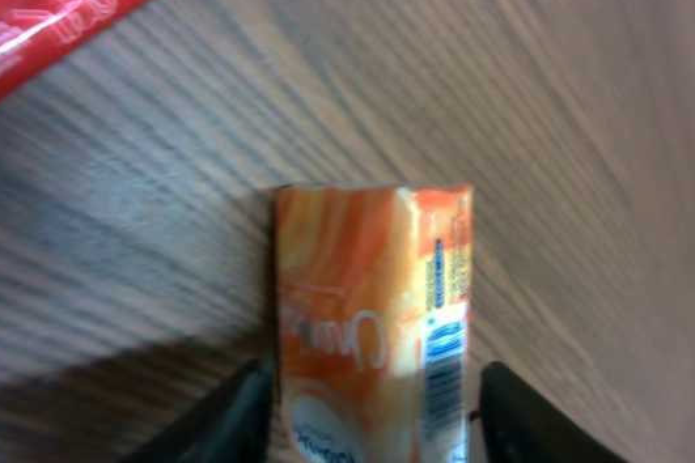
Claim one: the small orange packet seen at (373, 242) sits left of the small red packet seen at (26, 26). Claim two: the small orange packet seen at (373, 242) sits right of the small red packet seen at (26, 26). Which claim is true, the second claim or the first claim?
The second claim.
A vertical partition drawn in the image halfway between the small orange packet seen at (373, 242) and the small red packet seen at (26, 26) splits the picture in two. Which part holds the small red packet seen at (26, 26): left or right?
Left.
